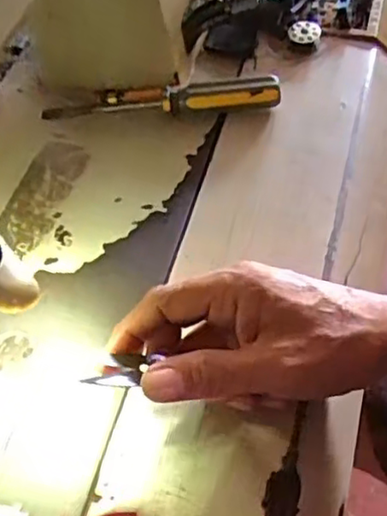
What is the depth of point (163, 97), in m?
0.44
